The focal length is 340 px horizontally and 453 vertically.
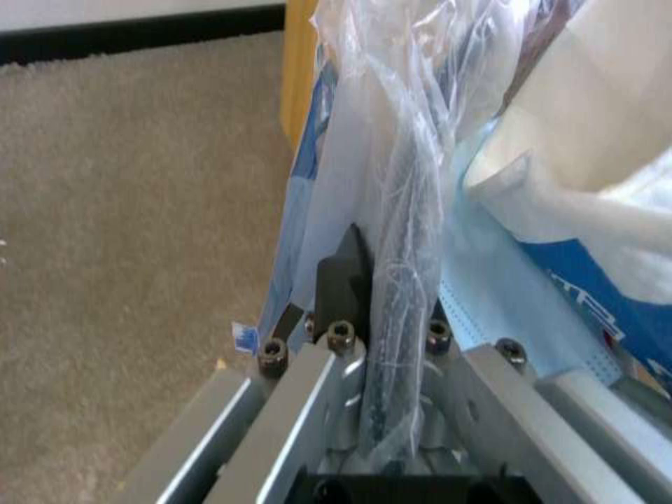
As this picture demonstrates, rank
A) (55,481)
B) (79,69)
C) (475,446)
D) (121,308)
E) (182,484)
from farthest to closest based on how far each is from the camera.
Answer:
(79,69) → (121,308) → (55,481) → (475,446) → (182,484)

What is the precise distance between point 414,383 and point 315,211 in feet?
0.258

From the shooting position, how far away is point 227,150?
2.127 ft

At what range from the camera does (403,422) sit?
9.7 centimetres

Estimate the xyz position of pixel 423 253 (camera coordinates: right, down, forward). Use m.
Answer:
(0.026, 0.000, 0.102)

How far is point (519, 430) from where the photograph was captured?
0.071 meters

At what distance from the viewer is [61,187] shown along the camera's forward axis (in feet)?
1.814

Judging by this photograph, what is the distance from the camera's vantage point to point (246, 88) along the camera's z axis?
733mm

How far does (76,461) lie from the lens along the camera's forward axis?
39.8cm

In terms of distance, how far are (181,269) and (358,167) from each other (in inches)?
18.30

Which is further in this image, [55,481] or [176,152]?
[176,152]

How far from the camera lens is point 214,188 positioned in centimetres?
60.3

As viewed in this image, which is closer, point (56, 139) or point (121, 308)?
point (121, 308)

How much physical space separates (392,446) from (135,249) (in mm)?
539

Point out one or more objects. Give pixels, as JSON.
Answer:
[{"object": "pale-blue mask", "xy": [490, 280]}]

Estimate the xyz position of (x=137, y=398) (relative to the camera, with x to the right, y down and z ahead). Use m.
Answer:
(-0.253, 0.139, 0.437)

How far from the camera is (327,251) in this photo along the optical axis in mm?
154

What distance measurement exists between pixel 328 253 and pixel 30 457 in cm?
46.0
